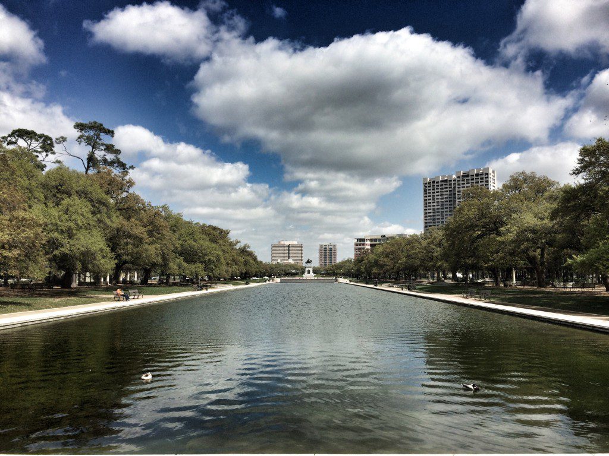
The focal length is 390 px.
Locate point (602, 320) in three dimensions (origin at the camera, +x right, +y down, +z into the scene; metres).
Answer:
(16.72, 5.18, 21.77)

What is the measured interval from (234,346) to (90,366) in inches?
213

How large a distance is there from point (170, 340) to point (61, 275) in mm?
40954

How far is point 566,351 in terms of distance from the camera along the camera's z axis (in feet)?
48.6

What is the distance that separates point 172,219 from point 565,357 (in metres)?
65.7

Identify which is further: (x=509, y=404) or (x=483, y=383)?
(x=483, y=383)

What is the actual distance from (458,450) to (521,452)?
1025 mm

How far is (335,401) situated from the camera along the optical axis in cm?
922

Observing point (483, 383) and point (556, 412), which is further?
point (483, 383)

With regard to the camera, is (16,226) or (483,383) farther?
(16,226)

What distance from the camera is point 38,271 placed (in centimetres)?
3008

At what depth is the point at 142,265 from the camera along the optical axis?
182 feet

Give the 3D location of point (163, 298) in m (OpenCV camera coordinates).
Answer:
(-15.28, 7.72, 42.19)

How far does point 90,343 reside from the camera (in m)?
16.6

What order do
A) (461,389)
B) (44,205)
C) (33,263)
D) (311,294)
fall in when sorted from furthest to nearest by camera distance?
(311,294), (44,205), (33,263), (461,389)

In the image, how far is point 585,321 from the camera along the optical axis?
20.9 m

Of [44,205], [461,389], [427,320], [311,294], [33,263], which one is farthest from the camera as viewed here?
[311,294]

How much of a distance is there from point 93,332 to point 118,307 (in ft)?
44.8

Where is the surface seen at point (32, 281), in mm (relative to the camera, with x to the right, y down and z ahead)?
(-42159, 8247, 60156)

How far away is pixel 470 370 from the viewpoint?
40.4 ft

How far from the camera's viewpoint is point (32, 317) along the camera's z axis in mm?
23312

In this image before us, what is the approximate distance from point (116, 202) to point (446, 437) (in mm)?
56881

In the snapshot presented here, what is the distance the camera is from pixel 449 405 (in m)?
8.91
